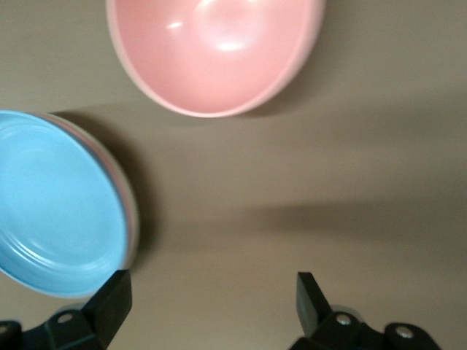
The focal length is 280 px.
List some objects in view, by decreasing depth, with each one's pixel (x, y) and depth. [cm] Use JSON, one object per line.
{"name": "blue plate", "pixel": [63, 233], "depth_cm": 30.8}
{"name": "pink bowl", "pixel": [206, 58], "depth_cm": 22.9}

